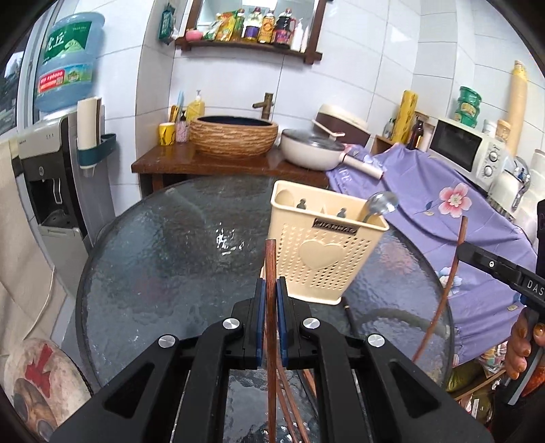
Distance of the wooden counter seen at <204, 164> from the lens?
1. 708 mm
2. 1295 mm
1
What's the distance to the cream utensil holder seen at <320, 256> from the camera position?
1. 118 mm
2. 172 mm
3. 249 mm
3
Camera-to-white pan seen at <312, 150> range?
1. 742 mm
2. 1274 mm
1
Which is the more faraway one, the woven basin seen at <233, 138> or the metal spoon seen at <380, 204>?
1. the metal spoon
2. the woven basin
2
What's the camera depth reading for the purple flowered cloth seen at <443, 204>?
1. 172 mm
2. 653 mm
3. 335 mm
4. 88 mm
2
